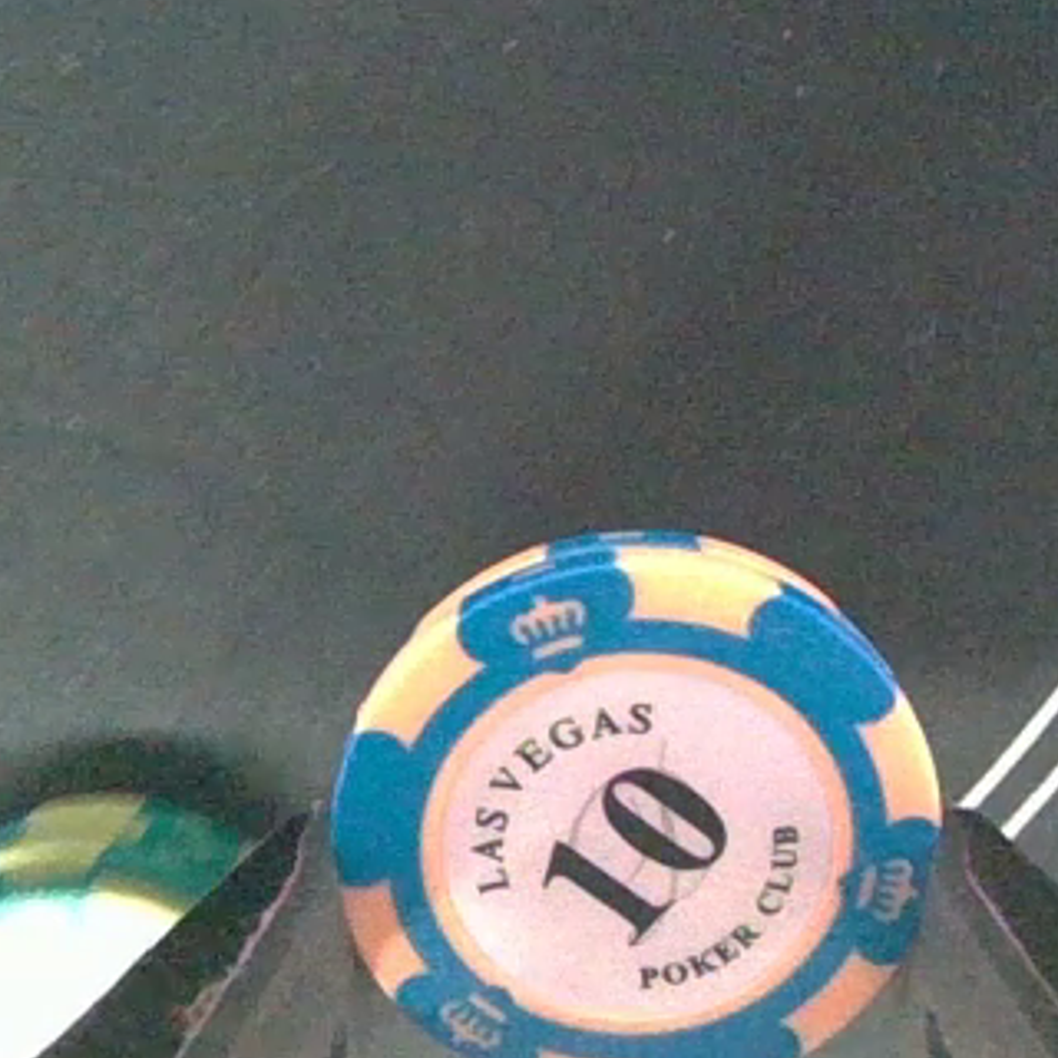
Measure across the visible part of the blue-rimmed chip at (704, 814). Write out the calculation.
Physical size ≈ 3.9 cm
Endpoints: (335, 814), (937, 814)
Apparent size = 937 − 335 = 602 px
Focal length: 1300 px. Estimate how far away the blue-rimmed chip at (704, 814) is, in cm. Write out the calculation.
Distance = focal length × physical size / apparent size = 1300 × 3.9 / 602 = 8.4 cm
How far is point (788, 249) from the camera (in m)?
0.11
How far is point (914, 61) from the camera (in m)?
0.11
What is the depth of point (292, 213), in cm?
11.1
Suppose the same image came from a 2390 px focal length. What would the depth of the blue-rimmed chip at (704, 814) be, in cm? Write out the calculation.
Distance = focal length × physical size / apparent size = 2390 × 3.9 / 602 = 15.5 cm
